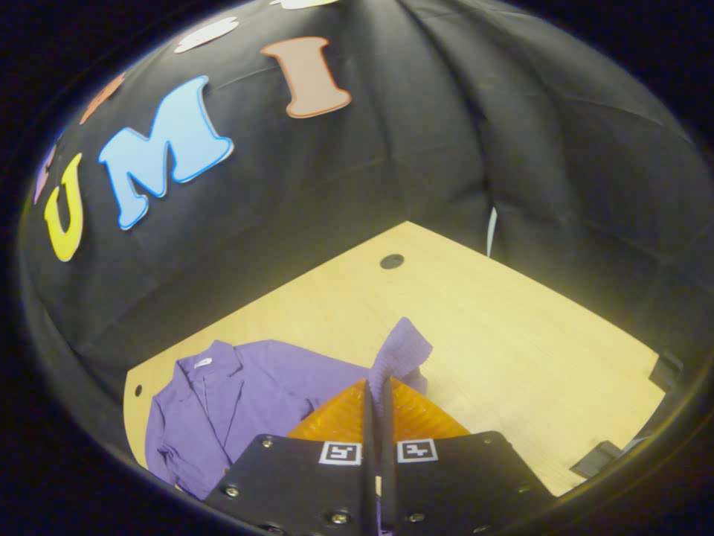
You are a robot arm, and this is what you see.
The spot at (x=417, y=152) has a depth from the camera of 52.3 cm.
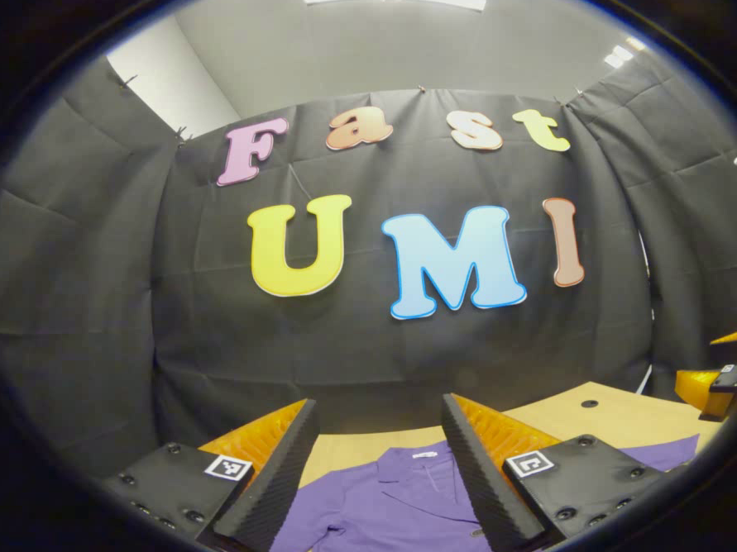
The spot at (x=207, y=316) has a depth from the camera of 78.2 cm.
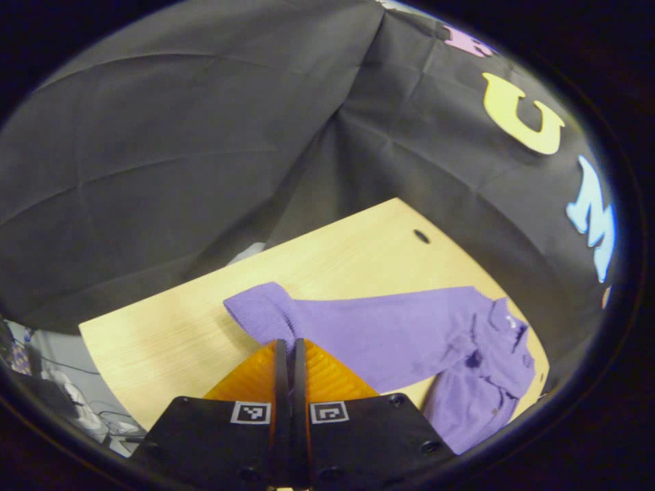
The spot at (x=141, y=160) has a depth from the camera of 36.1 cm.
